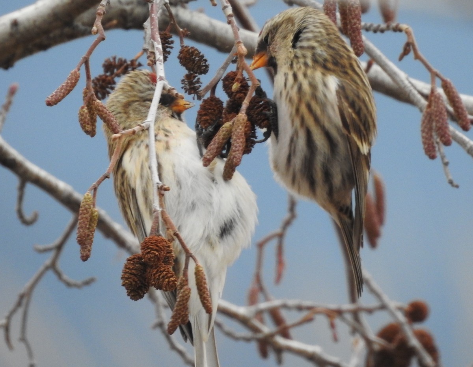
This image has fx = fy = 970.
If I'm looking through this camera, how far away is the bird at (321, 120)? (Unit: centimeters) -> 39.0
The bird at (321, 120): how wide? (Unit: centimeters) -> 4.4
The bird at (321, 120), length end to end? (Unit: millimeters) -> 120
